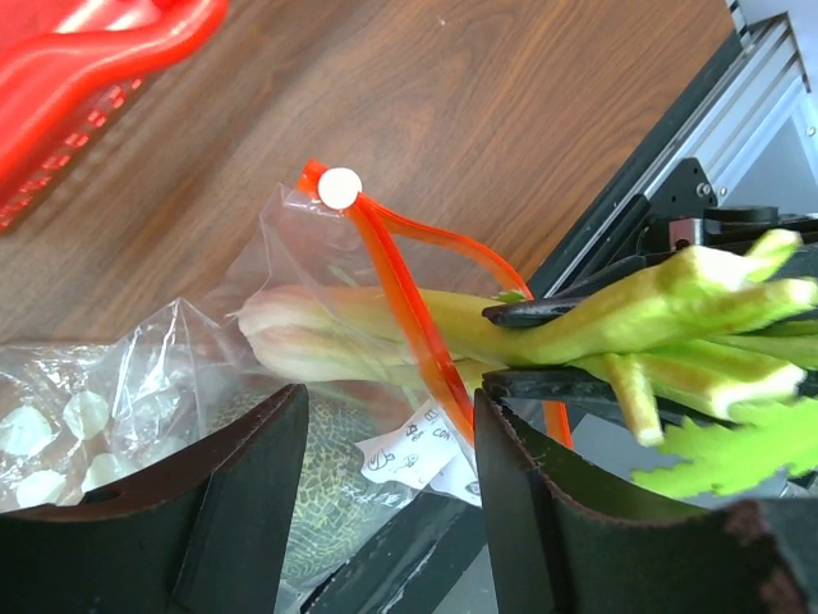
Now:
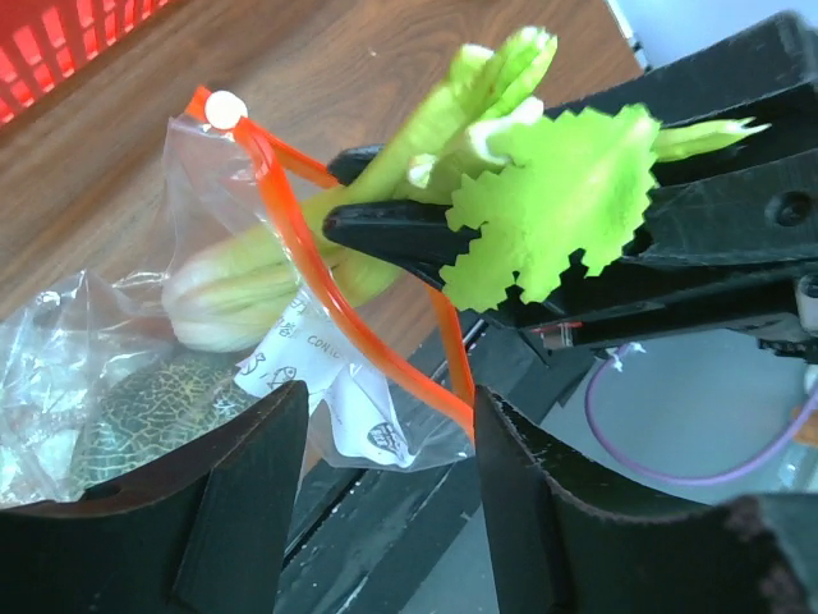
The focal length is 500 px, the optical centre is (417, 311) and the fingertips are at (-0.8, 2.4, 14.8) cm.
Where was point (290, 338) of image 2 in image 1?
[419, 440]
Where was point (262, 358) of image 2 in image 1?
[392, 458]
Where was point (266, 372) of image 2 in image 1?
[397, 462]
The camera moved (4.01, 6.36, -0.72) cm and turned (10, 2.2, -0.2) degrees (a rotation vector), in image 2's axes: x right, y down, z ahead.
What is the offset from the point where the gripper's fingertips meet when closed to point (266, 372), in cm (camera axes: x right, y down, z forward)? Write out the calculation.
In image 1: (397, 462)
Lens distortion: small
With the camera's turn undone = (397, 462) rotated by (-10, -2.2, 0.2) degrees = (375, 564)
Parallax in y = 564 − 372 = 192 px
Pixels from centre = 564 − 311 = 253 px
Depth = (focal length × move down − pixels from centre × move ahead) ÷ parallax = (500 × 6.36 − 253 × (-0.72)) ÷ 192 = (3180 − (-182.16)) ÷ 192 = 3362.16 ÷ 192 = 17.5 cm
Right of the camera = (x − centre x) × depth ÷ focal length = (266 − 417) × 17.5 ÷ 500 = -5.3 cm
Down from the camera = (y − centre y) × depth ÷ focal length = (372 − 311) × 17.5 ÷ 500 = 2.1 cm
From the fingertips = (right, down, depth) − fingertips = (-5.3, 2.1, 17.5) − (-0.8, 2.4, 14.8) = (-4.5, -0.3, 2.7) cm
If I closed now, would that point be between the fingertips? no
